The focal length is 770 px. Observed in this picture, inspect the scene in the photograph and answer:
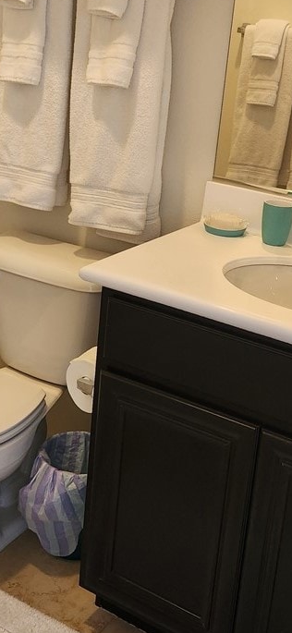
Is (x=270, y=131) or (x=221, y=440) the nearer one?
(x=221, y=440)

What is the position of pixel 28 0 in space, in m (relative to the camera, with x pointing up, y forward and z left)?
(0.74, 1.75, 0.28)

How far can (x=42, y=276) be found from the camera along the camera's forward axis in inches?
73.7

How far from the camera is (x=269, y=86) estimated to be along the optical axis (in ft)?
5.40

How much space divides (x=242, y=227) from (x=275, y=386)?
503 mm

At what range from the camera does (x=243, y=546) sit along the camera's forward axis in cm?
146

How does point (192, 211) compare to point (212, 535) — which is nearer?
point (212, 535)

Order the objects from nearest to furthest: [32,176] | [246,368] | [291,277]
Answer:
[246,368]
[291,277]
[32,176]

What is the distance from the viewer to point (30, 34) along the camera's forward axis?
1791mm

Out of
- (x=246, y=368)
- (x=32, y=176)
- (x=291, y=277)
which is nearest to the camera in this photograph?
(x=246, y=368)

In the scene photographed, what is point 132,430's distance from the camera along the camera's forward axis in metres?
1.52

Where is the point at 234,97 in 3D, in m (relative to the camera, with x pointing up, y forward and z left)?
(0.50, 1.71, -0.20)

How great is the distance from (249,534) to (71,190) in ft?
3.00

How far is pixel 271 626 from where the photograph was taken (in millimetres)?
1469

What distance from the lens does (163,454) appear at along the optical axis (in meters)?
1.50

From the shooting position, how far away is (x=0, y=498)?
1977 millimetres

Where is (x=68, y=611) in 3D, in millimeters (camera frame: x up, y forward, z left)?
(-663, 1788, 174)

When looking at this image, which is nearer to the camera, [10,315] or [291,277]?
[291,277]

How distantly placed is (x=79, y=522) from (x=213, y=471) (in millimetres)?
525

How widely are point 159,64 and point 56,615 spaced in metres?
1.26

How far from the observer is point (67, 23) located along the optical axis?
5.85 feet

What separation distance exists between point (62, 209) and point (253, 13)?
0.74 m

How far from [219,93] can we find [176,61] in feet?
0.44
